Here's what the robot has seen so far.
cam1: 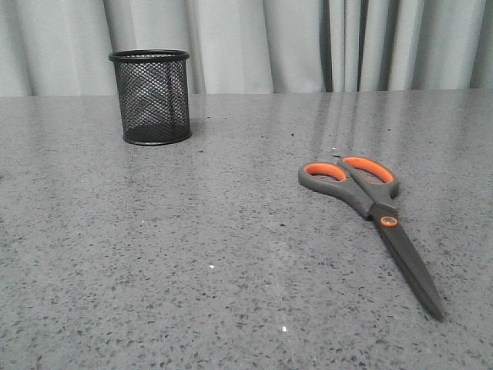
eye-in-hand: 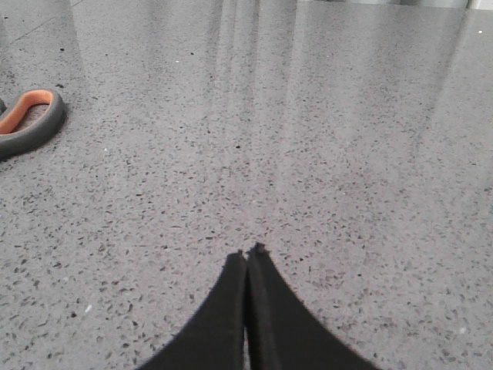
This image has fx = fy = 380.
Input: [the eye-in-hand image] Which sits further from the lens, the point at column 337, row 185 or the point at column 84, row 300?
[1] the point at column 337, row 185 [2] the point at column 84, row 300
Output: [1]
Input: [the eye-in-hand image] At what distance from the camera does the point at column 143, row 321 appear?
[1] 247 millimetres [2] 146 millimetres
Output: [2]
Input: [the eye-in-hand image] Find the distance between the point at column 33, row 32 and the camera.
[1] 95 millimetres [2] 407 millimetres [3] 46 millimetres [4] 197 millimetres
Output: [2]
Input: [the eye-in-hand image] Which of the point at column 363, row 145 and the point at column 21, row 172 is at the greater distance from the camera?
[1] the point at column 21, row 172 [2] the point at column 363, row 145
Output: [2]
